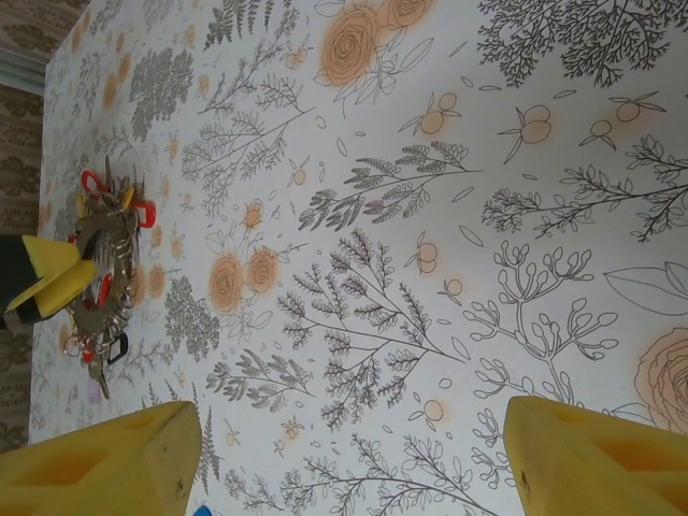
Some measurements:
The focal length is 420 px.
In the real scene, the spot at pixel (560,416) and the spot at pixel (311,49) are separated by 241 millimeters, point to point.
As the crow flies, the spot at pixel (377,411) to the spot at pixel (660,259) is 133 millimeters.
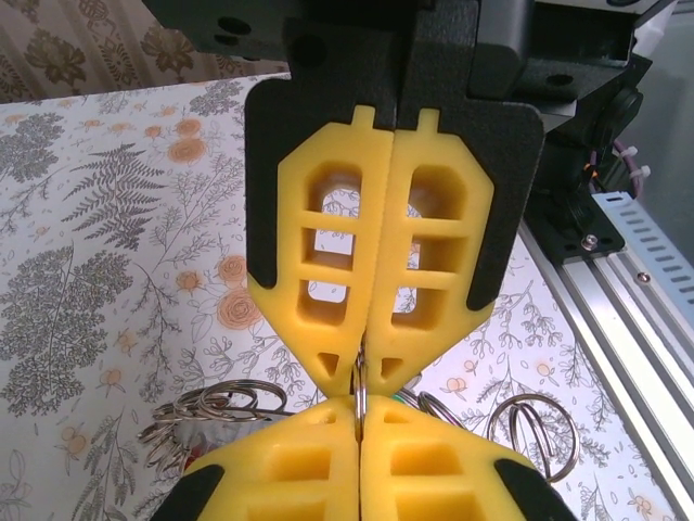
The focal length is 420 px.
In the real scene, the spot at pixel (600,338) and the spot at pixel (470,116) are separated by 319 millimeters, point to point.
As the crow flies, the spot at pixel (562,156) to the aluminium rail located at (640,315) is 146 millimeters.
